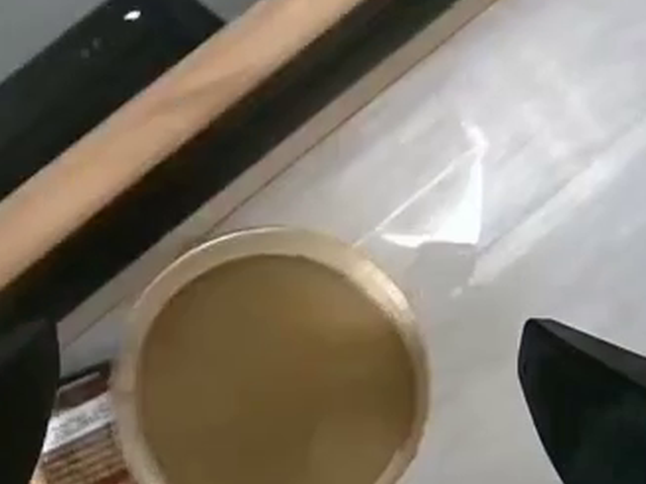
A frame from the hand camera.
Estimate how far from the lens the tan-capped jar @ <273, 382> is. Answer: Somewhere near 11.9 cm.
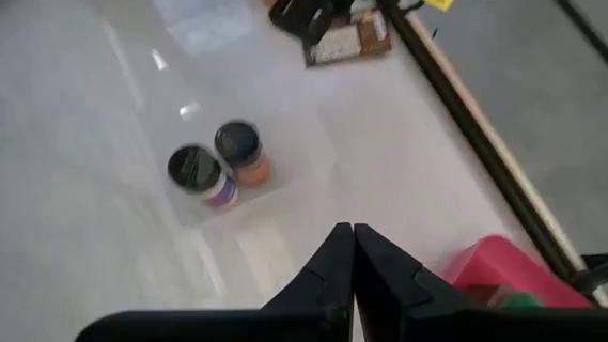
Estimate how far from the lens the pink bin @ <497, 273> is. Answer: Somewhere near 37.6 cm.
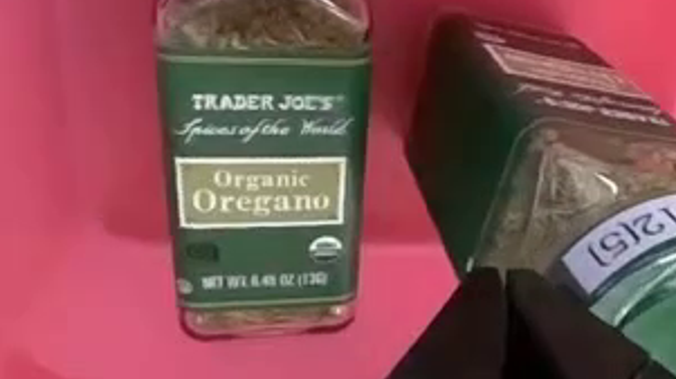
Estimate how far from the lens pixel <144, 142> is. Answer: Somewhere near 20.0 cm.
